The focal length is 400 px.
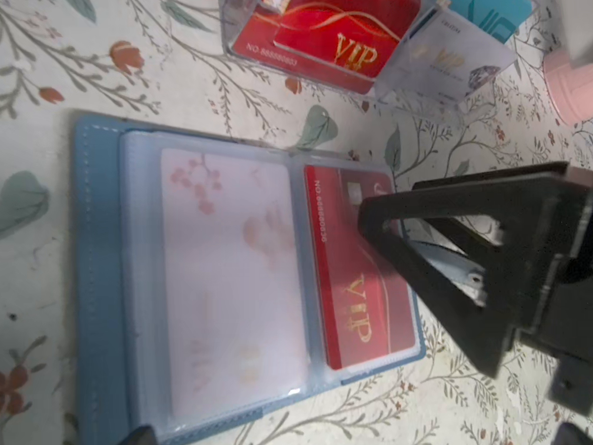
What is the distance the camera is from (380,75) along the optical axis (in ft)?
0.74

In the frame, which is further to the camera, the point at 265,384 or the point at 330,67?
the point at 330,67

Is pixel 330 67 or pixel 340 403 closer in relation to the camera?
pixel 340 403

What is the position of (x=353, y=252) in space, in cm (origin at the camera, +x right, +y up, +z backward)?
(2.8, -1.4, -18.8)

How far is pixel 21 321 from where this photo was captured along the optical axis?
0.13 metres

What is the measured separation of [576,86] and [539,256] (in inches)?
16.56

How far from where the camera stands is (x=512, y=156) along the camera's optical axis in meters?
0.35

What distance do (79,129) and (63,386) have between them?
7.7cm

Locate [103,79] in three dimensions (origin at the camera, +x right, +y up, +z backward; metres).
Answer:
(-0.068, 0.048, -0.155)

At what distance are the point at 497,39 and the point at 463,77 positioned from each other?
0.03 m

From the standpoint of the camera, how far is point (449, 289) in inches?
5.80

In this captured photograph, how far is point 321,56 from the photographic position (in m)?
0.20

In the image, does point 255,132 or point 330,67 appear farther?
point 330,67

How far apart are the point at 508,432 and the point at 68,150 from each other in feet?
0.95

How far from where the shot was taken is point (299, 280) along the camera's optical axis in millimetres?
172

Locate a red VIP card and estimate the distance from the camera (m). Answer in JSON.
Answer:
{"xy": [350, 295], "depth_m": 0.182}

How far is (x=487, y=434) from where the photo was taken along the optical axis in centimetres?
23.9

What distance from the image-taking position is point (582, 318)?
0.11 meters

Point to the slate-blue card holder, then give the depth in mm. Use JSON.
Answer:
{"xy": [100, 265], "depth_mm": 141}
